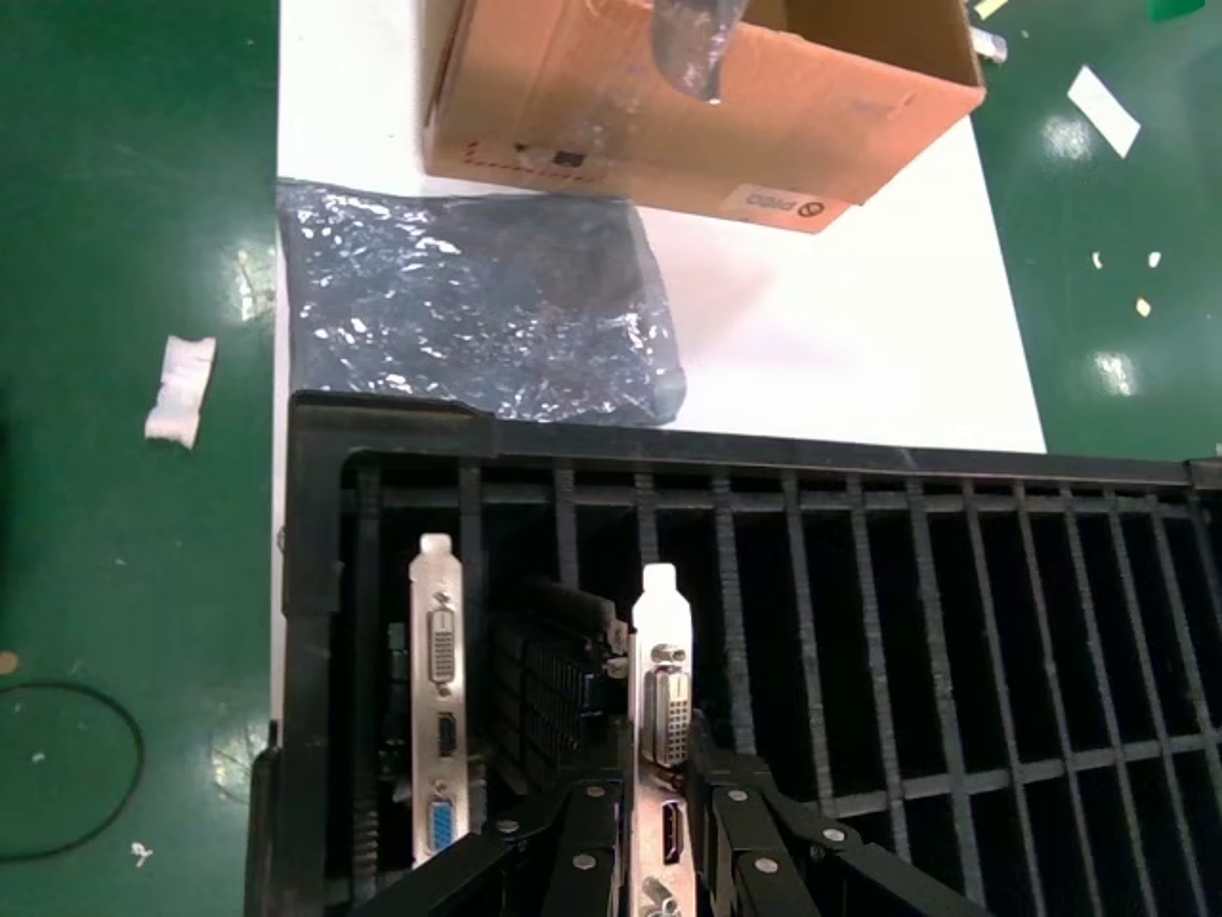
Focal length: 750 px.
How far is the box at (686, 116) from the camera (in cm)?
45.0
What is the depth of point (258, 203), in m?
1.116
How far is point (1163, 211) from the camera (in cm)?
209.6
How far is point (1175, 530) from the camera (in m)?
0.479
